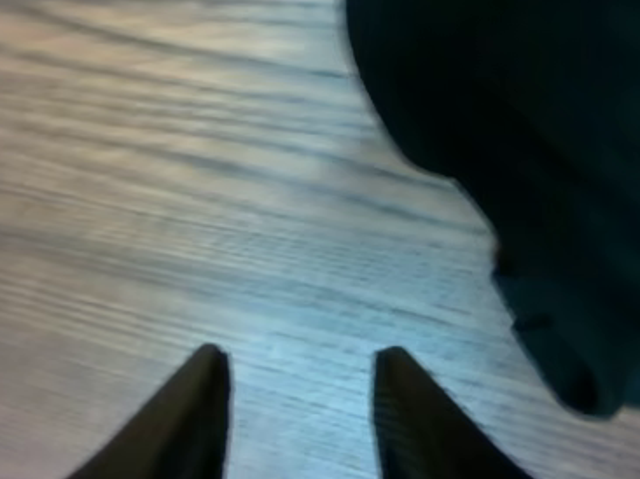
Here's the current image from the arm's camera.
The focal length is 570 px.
how much left or right till im lined up with the dark fabric located at 605,0
I need it in mm. Reply in plain English. Answer: 73 millimetres right, more or less.
What's the forward offset of the dark fabric located at 605,0 from the fingertips along the tool axis? I need it in mm. Reply in plain English. Answer: 67 millimetres in the pointing direction.
Camera frame question: should the TCP go up or down to point at the dark fabric located at 605,0? Reply in plain English. Answer: Direction: up.
